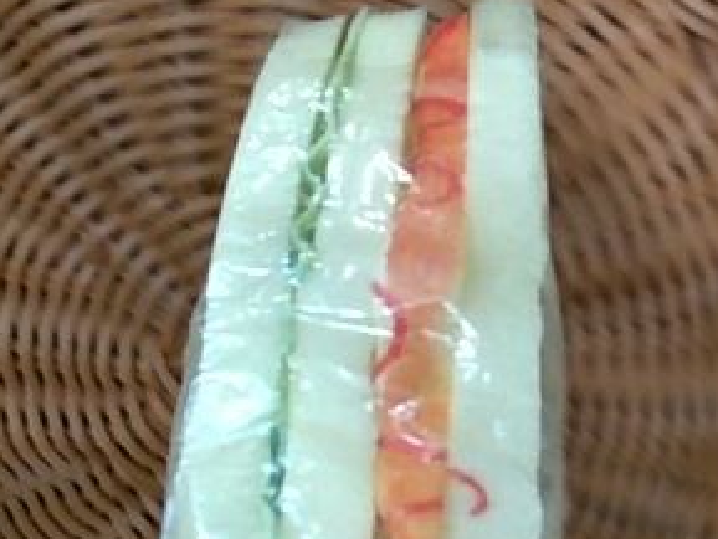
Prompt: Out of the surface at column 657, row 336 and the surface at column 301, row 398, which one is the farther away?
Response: the surface at column 657, row 336

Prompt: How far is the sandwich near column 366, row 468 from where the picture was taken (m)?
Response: 0.123 m

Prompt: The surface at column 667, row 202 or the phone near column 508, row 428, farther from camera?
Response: not visible

